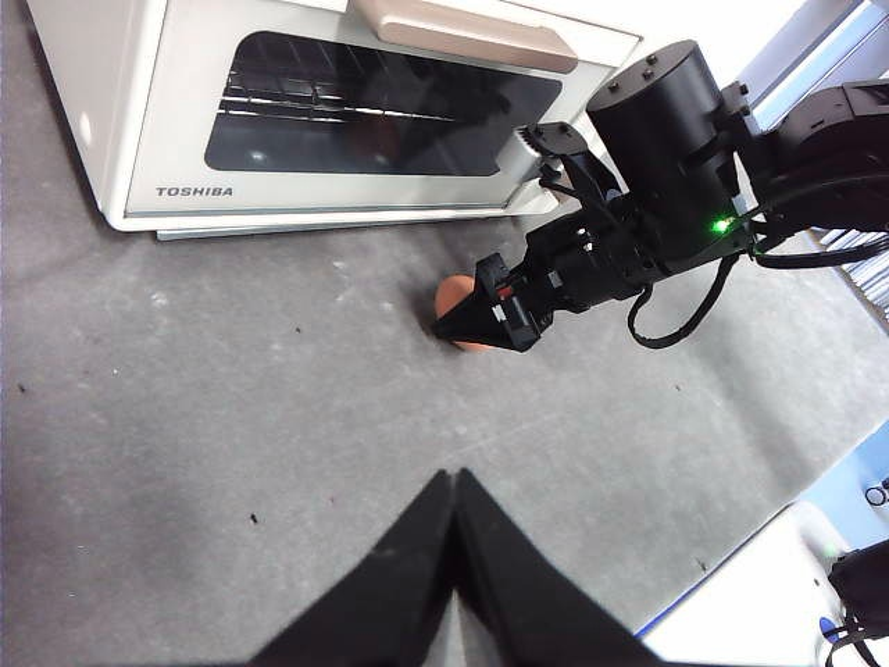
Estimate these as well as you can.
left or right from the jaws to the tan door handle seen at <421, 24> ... left
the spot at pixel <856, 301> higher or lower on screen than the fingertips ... higher
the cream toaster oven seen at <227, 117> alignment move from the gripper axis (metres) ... 0.113 to the left, 0.062 up
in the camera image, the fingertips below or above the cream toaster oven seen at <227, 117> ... below
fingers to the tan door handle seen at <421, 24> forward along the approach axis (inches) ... 8.0
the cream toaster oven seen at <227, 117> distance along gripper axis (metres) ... 0.223
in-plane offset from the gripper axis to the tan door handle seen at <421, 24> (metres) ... 0.016 to the left, 0.101 up
